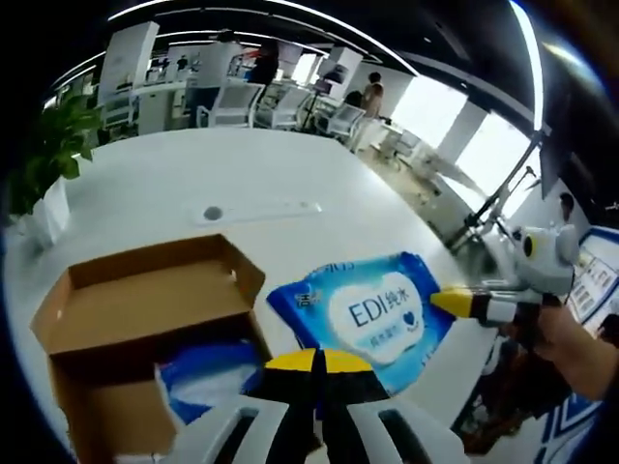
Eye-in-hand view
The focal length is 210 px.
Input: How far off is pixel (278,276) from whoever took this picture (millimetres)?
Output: About 337mm.
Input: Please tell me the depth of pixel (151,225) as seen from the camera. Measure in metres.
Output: About 0.295m.
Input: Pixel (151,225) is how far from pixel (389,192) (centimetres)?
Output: About 78.5cm.
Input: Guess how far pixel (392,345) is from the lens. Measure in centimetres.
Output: About 14.4cm.
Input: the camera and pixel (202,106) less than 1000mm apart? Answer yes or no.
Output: No.
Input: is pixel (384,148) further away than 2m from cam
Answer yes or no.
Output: Yes.
